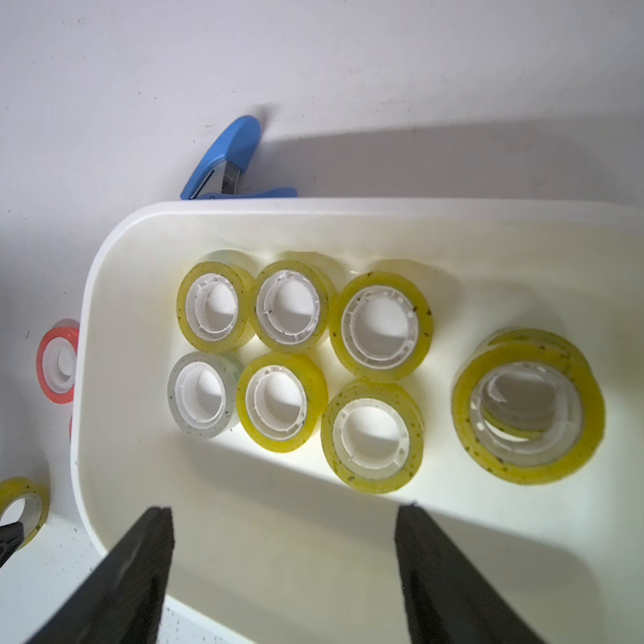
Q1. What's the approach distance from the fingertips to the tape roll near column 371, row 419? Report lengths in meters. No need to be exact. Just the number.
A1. 0.09

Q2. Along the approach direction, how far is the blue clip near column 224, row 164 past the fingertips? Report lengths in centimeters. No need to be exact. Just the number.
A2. 16

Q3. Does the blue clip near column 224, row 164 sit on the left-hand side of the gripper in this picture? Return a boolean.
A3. True

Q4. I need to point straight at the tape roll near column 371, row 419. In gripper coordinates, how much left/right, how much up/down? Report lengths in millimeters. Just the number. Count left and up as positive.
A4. (-47, -40)

